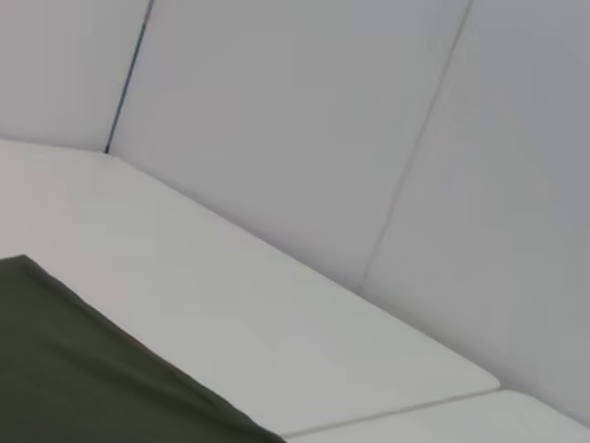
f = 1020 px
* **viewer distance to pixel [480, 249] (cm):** 96
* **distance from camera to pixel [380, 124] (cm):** 102
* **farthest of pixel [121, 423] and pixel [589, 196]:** pixel [589, 196]
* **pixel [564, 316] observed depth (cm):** 91
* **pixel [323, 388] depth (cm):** 75
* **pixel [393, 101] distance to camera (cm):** 101
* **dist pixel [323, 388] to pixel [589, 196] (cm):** 32
